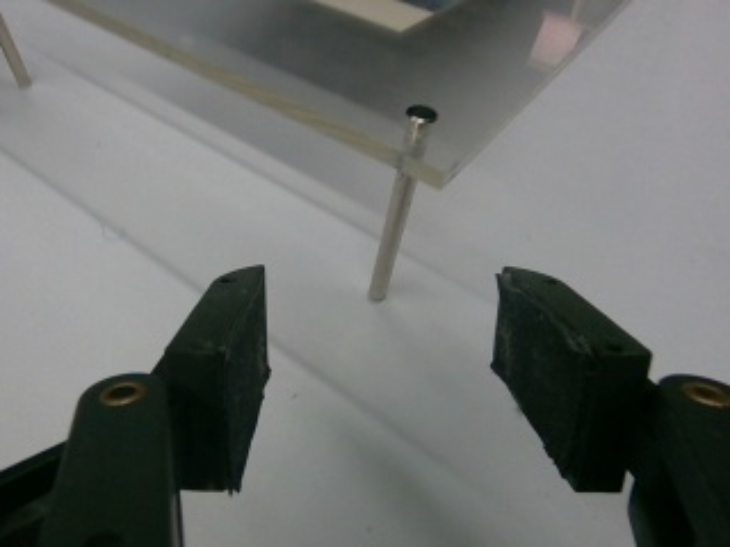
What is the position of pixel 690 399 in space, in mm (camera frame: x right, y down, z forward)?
(41, 16, 64)

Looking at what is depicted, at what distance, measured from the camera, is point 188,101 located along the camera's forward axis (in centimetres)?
23.0

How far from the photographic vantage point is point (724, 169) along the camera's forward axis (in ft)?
0.687

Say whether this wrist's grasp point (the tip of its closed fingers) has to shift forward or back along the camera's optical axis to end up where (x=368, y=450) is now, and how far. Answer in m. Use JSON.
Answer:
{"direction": "forward", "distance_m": 0.030}

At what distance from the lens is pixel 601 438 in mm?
72

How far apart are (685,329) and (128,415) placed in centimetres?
17.3

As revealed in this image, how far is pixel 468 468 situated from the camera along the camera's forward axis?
140mm

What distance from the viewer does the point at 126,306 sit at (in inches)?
6.55

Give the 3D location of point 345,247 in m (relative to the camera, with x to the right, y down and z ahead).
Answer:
(-0.007, -0.010, 0.183)

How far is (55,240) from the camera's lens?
0.182 metres

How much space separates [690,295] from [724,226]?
39 millimetres

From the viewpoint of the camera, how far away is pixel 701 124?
225 mm

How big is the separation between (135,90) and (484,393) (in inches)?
8.26

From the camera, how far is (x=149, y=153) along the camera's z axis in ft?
0.685

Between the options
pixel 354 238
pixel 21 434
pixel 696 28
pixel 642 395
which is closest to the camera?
pixel 642 395

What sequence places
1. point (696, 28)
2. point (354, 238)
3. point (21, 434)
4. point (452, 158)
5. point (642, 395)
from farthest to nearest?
point (696, 28), point (354, 238), point (21, 434), point (452, 158), point (642, 395)

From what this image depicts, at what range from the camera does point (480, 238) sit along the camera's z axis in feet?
0.612

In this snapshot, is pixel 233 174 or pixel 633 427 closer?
pixel 633 427

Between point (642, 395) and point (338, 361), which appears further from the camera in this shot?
point (338, 361)

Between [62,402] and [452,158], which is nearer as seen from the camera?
[452,158]

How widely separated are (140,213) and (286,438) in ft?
0.354

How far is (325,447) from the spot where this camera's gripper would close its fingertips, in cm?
5.5

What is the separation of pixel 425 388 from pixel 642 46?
22.1 cm

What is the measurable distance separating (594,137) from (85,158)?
22.0 centimetres

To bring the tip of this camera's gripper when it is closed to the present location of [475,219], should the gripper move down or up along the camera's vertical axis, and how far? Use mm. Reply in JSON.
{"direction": "up", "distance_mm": 27}

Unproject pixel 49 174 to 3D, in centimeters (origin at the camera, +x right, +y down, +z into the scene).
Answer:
(-13.3, -4.2, 20.2)

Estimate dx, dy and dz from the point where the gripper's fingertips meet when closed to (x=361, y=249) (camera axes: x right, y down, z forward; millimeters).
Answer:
(-5, -15, 70)
